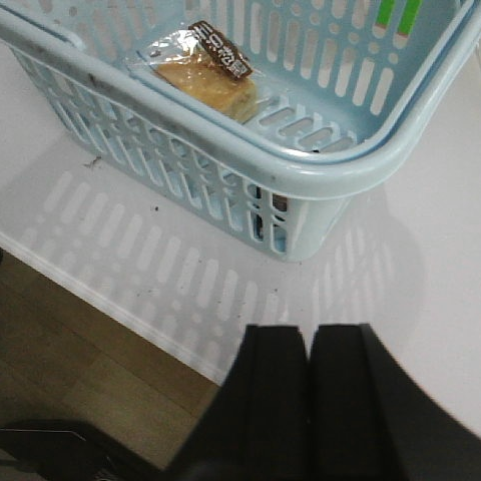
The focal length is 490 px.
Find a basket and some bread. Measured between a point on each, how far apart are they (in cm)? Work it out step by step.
Basket: pixel (353, 85), depth ≈ 44.7 cm
Bread: pixel (196, 75), depth ≈ 42.5 cm
Offset across the image ≈ 13.7 cm
Depth offset = 44.7 - 42.5 = 2.2 cm
Straight-line distance = √(offset across the image² + depth offset²) = √(13.7² + 2.2²) = 13.9 cm
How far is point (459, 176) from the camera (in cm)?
47.4
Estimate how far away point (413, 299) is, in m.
0.411
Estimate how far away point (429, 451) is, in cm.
6.9
